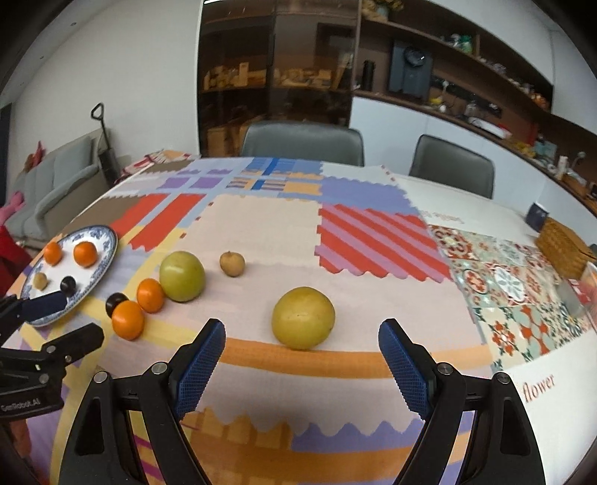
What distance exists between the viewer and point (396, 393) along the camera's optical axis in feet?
0.494

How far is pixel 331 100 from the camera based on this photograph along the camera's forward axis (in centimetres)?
102.8

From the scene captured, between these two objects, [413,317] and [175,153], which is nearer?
[413,317]

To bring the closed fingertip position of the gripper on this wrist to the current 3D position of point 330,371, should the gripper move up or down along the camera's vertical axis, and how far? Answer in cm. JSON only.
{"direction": "down", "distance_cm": 5.5}

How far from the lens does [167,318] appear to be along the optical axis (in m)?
0.190

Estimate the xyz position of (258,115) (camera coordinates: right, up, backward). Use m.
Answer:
(-0.249, 0.807, -1.115)

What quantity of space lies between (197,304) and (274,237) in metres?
0.138

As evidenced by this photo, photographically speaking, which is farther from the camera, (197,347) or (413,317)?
(413,317)

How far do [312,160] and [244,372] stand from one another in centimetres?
60.5

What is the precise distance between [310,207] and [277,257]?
0.142 metres

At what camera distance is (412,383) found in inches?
2.69

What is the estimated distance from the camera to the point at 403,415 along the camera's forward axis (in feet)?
0.444

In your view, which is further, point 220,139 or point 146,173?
point 220,139

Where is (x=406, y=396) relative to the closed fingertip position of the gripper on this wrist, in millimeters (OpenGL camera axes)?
(40, -18, 58)

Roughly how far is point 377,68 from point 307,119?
606 mm

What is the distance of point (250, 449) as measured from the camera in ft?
0.370

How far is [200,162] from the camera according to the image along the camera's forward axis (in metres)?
0.567

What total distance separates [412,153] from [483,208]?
618 mm

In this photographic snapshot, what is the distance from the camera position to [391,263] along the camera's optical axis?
278mm

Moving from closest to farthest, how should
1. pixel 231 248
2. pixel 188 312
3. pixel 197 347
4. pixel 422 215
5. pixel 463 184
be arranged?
1. pixel 197 347
2. pixel 188 312
3. pixel 231 248
4. pixel 422 215
5. pixel 463 184

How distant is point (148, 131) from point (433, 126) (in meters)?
1.950

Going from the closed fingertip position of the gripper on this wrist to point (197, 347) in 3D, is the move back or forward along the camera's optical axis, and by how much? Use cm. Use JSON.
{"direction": "back", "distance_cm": 4.8}

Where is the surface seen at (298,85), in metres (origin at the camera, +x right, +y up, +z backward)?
(-0.018, 0.892, -0.957)

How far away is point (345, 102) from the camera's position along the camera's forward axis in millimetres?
1001

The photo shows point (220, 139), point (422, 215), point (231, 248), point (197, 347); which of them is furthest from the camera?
point (220, 139)

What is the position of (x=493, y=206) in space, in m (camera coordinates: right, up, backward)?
(0.624, 0.166, -0.545)

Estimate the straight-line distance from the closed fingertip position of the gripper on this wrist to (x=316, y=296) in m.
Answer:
0.044
